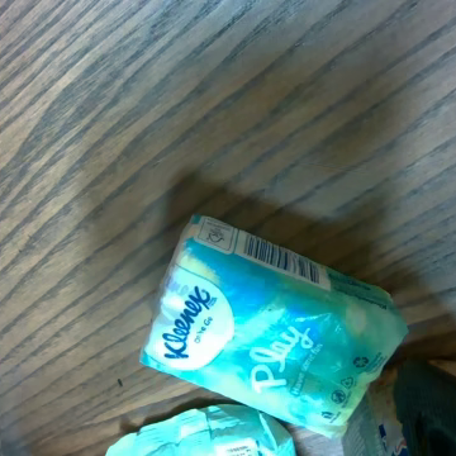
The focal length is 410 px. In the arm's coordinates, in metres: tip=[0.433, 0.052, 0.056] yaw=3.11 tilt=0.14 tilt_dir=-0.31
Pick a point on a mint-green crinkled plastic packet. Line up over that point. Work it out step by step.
Mint-green crinkled plastic packet: at (278, 333)
Where the gripper would land: (215, 297)
Gap right in the image ≈ 0.019 m
Gap up in the image ≈ -0.010 m
Image right, in the arm's axes = (cos(yaw), sin(yaw)) = (cos(3.11), sin(3.11)) = (-1.000, 0.032)
Image up, in the arm's axes = (-sin(yaw), cos(yaw)) = (-0.032, -1.000)
Move = gap right × image right + gap up × image up = 0.019 × (-1.000, 0.032) + (-0.010) × (-0.032, -1.000) = (-0.019, 0.011) m
Target = tip + move = (0.433, 0.052) + (-0.019, 0.011) = (0.414, 0.063) m
Length of the move = √((-0.019)² + 0.011²) = 0.022 m
Lined up before moving (within 0.02 m)? 0.022 ≥ 0.02, so no
